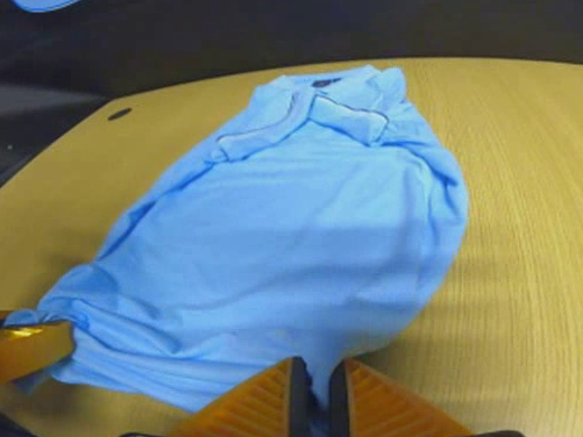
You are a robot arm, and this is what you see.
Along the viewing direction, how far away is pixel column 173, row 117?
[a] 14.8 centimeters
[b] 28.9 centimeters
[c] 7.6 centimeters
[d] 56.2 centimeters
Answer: [d]
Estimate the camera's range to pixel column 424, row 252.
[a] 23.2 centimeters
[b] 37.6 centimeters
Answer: [a]
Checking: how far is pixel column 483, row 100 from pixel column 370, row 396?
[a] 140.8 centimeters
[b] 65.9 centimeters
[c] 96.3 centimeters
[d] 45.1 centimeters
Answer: [d]
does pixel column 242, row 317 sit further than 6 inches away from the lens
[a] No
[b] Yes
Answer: [b]
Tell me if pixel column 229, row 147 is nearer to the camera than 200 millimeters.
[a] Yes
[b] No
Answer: [b]
